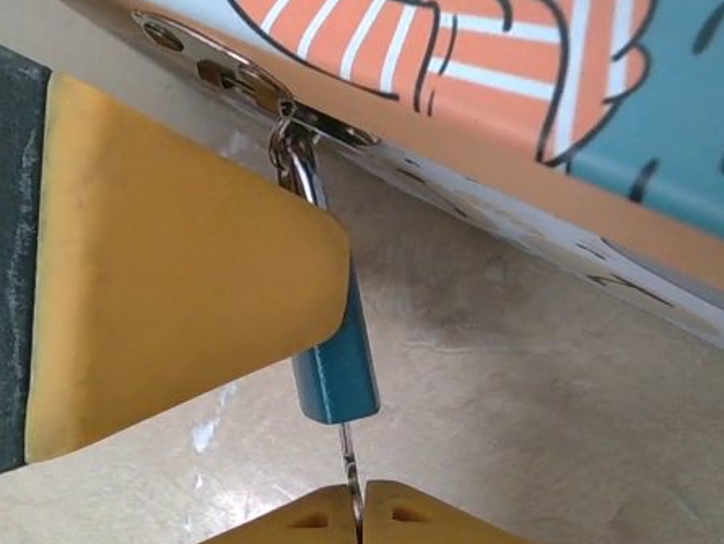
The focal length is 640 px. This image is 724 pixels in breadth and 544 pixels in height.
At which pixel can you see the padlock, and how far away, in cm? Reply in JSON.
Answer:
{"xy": [335, 365], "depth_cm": 8.3}

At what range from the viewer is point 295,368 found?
8.7cm

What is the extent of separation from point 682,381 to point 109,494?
0.13 meters

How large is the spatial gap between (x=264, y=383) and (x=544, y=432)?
60 millimetres

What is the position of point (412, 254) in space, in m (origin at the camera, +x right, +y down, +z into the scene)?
(0.010, -0.003, 0.129)

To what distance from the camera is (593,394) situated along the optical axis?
11.0 centimetres

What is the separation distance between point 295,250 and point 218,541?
35mm

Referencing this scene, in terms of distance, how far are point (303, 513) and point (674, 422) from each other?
0.207 ft

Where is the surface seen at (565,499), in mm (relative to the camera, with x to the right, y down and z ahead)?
(35, 39, 109)

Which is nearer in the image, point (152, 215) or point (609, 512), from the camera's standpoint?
point (152, 215)

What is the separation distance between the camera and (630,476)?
10.6 cm

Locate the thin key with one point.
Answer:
(348, 469)

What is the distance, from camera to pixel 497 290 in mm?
121

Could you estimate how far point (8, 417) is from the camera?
0.06 m

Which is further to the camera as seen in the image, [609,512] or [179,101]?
[179,101]

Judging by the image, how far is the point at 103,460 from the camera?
15.7 centimetres

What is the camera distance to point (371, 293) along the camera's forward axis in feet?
0.43

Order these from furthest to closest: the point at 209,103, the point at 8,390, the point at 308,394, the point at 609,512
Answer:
the point at 209,103, the point at 609,512, the point at 308,394, the point at 8,390

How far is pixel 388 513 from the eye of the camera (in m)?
0.08
